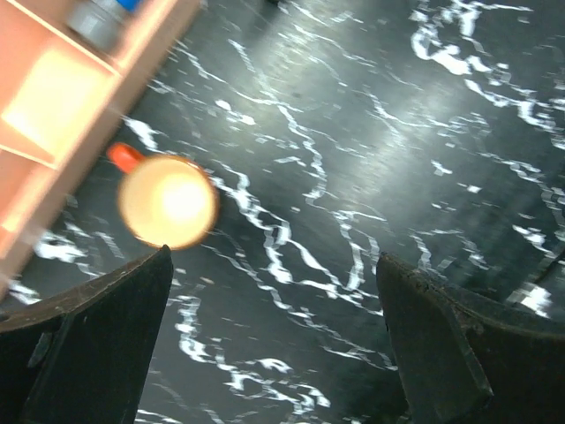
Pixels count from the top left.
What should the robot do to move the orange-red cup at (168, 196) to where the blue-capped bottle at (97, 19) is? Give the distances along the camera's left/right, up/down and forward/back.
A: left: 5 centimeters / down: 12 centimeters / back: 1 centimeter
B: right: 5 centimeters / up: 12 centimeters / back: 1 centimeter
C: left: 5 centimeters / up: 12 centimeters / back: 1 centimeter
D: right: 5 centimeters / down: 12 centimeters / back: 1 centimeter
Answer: C
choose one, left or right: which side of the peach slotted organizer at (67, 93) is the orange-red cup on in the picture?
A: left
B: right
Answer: B
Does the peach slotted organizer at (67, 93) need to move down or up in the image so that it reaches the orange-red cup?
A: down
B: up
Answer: A
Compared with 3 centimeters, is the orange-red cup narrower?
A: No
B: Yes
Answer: A
